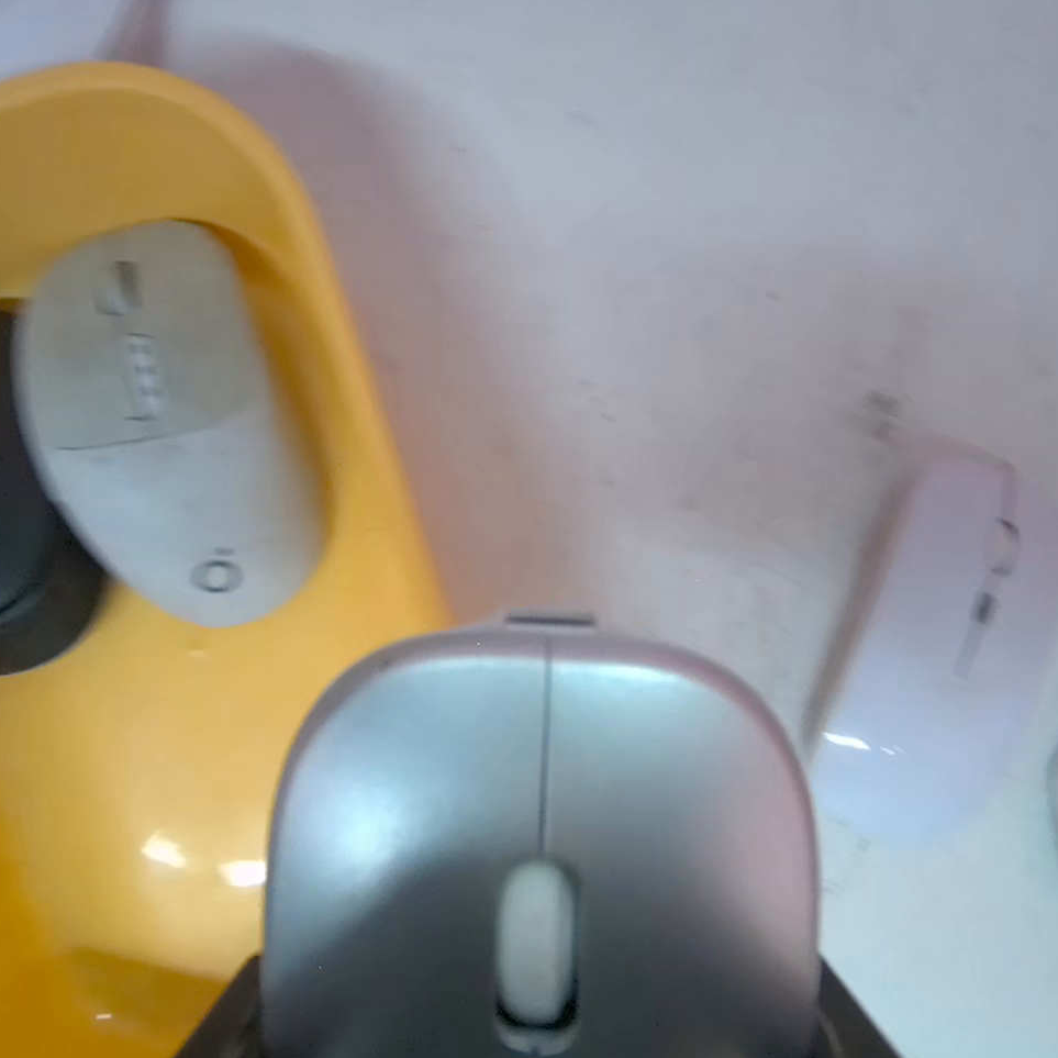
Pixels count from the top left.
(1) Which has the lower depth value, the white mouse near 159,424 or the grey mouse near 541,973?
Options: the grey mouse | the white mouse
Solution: the grey mouse
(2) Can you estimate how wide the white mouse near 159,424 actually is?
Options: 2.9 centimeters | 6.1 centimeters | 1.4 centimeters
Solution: 6.1 centimeters
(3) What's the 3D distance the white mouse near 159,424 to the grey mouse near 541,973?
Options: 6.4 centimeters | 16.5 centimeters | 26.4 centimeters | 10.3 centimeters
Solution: 16.5 centimeters
